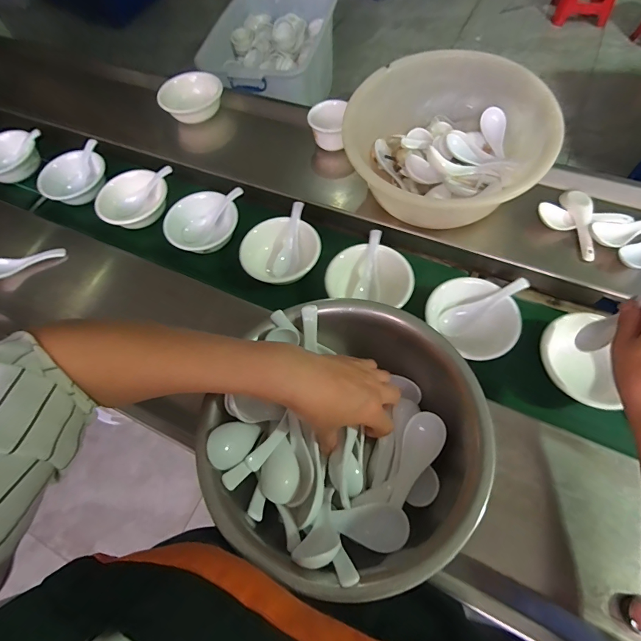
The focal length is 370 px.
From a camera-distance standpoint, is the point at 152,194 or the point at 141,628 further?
the point at 152,194

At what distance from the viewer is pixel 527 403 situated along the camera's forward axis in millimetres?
469

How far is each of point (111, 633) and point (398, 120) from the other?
0.641m

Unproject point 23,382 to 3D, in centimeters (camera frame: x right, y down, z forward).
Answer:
(-19.2, 4.0, 24.5)

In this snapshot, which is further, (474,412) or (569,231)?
(569,231)

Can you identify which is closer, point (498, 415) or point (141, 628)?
point (141, 628)

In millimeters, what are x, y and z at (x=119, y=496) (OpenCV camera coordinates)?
(-699, 615, 1325)

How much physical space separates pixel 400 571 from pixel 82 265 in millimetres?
1029

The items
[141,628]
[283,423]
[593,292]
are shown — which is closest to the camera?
[141,628]

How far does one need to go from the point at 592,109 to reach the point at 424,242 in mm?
2324

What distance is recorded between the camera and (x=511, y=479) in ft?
1.255

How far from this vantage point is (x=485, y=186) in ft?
1.660

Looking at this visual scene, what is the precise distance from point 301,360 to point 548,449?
0.972 ft

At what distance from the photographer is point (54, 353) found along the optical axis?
271 millimetres

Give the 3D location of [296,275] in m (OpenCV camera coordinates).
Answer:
(-0.034, -0.065, 0.532)

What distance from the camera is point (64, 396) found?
266 millimetres

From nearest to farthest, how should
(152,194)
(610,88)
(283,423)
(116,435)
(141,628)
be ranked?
(141,628) < (283,423) < (152,194) < (116,435) < (610,88)

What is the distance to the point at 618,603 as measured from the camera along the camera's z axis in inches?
13.30

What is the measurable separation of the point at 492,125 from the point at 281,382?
1.630ft

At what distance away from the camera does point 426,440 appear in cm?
35.6

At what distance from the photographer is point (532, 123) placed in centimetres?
48.8

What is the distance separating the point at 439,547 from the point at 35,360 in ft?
1.060

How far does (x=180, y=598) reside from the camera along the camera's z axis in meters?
0.206
